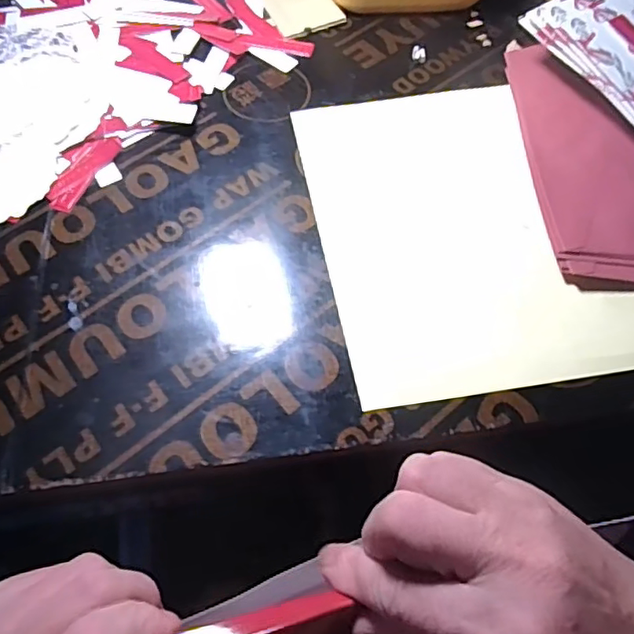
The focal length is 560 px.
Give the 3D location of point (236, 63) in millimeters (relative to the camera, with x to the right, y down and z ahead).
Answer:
(-60, -190, 400)

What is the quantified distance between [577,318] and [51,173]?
327 millimetres

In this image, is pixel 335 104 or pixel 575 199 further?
pixel 335 104

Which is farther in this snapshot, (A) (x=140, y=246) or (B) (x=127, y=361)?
(A) (x=140, y=246)

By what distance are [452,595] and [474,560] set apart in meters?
0.014

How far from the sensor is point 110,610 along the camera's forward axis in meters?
0.195

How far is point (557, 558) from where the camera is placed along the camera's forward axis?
0.656ft

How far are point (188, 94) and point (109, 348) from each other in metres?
0.187

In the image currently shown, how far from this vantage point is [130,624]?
0.197m

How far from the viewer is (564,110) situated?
0.373m

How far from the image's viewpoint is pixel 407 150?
0.379 m

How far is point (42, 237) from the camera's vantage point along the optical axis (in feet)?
1.066

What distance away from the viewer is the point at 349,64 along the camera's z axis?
0.409m

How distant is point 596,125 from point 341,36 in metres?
0.193

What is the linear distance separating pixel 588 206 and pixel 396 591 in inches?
9.65

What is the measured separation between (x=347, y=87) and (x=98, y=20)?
206 mm

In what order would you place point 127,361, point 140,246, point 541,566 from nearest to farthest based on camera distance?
point 541,566
point 127,361
point 140,246

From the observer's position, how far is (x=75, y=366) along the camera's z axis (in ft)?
0.953

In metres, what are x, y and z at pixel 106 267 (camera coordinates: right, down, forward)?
(-0.124, -0.029, 0.318)

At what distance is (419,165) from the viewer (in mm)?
375

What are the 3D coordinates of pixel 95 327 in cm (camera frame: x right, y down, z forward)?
(-12.4, 0.5, 30.2)

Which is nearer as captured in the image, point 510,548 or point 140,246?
point 510,548

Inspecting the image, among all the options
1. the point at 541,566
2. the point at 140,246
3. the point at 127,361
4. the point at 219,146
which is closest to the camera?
the point at 541,566
